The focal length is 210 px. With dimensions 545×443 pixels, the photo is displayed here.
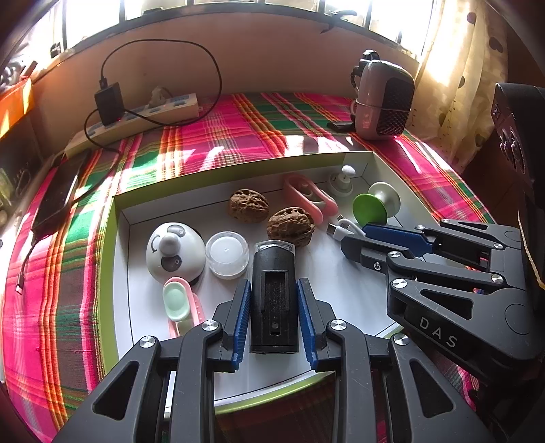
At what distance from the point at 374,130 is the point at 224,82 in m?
0.311

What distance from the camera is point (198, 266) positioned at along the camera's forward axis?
126 millimetres

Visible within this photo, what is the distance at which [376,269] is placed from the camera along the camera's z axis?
0.374ft

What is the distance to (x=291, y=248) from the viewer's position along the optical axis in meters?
0.128

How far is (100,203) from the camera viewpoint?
164mm

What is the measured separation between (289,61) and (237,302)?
0.480m

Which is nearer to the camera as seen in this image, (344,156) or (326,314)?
(326,314)

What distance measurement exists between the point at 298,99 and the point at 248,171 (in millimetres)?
318

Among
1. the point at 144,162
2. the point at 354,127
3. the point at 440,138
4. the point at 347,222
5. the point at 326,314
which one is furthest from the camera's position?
the point at 440,138

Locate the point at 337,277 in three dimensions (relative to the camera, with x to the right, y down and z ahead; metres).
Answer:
(0.045, 0.032, 0.140)

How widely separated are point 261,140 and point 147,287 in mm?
207

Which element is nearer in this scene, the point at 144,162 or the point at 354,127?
the point at 144,162

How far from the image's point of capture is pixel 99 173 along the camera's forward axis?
0.195 meters

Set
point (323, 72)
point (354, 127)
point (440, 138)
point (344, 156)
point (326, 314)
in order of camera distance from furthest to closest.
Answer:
1. point (440, 138)
2. point (323, 72)
3. point (354, 127)
4. point (344, 156)
5. point (326, 314)

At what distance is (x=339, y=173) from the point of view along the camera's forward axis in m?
0.177

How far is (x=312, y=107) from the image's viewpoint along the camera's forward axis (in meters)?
0.350

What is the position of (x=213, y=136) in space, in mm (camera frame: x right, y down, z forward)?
(-76, -123, 245)

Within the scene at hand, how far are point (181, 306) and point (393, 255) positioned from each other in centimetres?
11.7

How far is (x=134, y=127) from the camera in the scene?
0.808 ft

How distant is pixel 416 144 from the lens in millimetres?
324

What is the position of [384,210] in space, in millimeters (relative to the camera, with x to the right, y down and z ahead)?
(86, -17, 146)

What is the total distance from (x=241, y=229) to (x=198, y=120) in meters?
0.224
